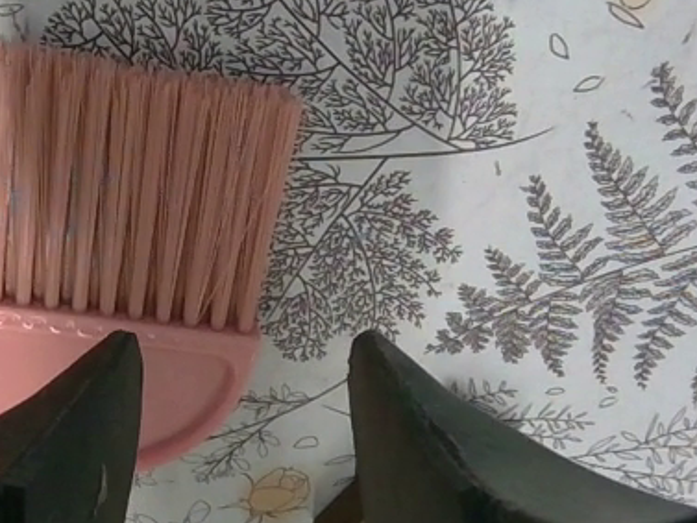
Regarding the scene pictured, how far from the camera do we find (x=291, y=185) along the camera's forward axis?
19.2 cm

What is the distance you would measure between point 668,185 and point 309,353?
3.92 inches

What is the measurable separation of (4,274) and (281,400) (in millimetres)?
82

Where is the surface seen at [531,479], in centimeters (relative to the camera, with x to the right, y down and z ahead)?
(1.8, 2.2, 8.4)

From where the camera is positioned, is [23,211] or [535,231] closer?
[23,211]

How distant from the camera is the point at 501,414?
0.773 ft

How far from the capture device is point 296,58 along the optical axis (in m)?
0.18

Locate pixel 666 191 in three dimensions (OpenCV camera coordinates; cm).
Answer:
(7.8, -1.8, 21.0)

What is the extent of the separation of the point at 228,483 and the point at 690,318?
136 mm

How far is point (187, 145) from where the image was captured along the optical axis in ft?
0.58

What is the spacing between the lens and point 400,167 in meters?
0.19

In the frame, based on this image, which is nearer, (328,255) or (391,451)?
(391,451)

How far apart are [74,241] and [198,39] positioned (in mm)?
56

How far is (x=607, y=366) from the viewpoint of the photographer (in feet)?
0.77

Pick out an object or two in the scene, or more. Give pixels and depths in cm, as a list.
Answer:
- pink brush (13, 243): 18.3 cm

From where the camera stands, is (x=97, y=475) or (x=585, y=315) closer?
(x=97, y=475)

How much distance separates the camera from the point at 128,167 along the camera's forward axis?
178 millimetres

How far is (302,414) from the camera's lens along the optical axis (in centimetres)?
22.4
